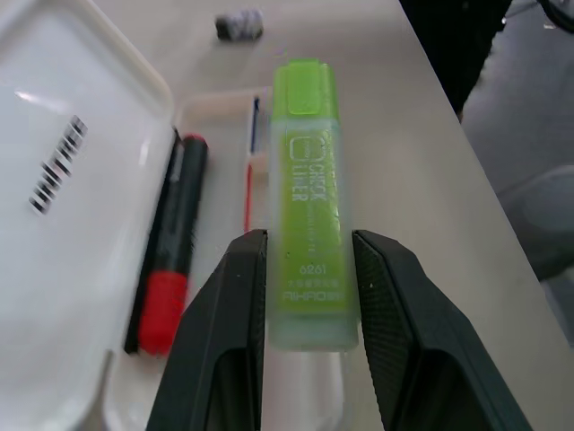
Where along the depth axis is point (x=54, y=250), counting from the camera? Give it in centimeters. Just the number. 13.9
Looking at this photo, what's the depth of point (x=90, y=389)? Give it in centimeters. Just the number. 13.0
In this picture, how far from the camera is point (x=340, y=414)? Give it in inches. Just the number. 4.5
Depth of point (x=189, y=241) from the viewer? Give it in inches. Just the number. 6.8
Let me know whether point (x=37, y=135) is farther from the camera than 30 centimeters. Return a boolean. false
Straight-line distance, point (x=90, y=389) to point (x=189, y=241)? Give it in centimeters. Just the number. 7.2
